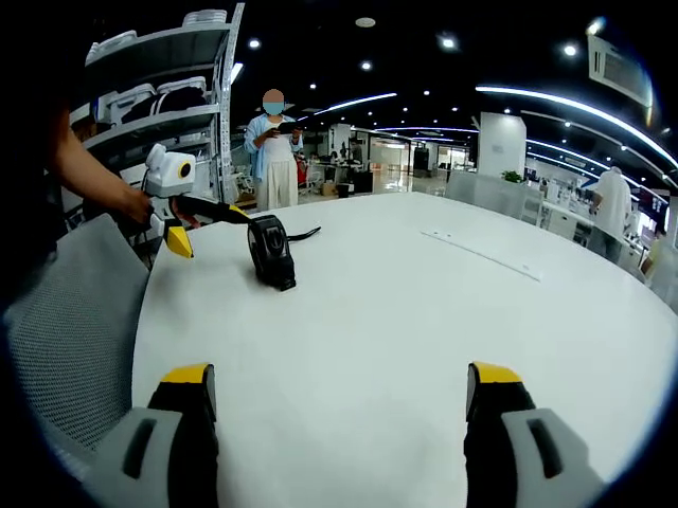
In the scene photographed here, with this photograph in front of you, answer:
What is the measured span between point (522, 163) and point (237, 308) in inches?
214.71

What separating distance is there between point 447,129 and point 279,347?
19.960ft

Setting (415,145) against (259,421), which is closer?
(259,421)

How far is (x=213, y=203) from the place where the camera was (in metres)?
0.313

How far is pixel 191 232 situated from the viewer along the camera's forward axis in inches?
20.92

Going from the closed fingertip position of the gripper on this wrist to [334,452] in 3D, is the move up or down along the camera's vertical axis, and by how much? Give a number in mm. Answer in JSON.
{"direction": "down", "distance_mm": 69}

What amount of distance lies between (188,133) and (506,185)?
2.015 m

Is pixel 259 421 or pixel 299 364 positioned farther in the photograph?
pixel 299 364

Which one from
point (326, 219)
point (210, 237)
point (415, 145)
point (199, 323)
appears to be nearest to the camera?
point (199, 323)

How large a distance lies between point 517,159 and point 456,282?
5151 millimetres

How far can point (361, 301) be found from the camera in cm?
27.4

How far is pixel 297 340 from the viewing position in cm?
21.4

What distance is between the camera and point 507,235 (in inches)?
20.84

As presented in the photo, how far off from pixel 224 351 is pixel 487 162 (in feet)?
17.366

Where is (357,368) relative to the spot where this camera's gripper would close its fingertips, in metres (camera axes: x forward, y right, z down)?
(0.058, 0.008, 0.033)

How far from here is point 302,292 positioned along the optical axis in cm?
29.0

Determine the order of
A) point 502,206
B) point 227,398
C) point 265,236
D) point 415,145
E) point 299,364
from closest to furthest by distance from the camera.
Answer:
point 227,398, point 299,364, point 265,236, point 502,206, point 415,145

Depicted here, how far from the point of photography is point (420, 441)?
116 millimetres

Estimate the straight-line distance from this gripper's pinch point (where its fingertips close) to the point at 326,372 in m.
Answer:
0.067

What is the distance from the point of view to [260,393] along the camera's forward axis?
6.06 inches

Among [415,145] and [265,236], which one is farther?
[415,145]

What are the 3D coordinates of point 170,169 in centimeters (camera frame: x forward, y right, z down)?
(22.3, -24.1, -12.8)

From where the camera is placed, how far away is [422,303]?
0.269 metres

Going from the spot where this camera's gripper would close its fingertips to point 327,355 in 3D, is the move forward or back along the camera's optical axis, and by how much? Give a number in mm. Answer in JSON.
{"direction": "forward", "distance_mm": 72}

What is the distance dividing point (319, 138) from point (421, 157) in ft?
8.652

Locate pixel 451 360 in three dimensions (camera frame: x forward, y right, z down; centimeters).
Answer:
(18.4, 10.4, 9.5)

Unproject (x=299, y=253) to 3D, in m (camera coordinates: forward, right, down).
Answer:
(0.400, -0.080, -0.015)
